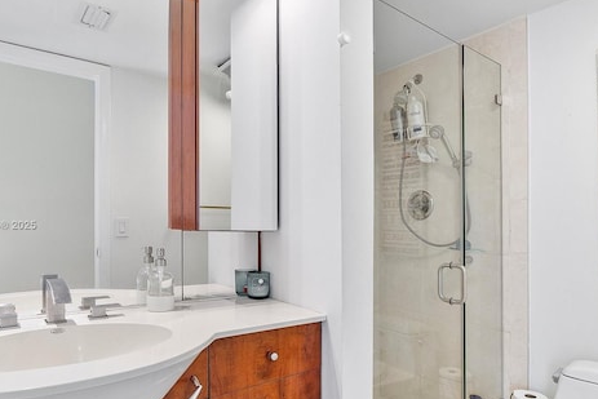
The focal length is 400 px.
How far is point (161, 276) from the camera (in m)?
1.326
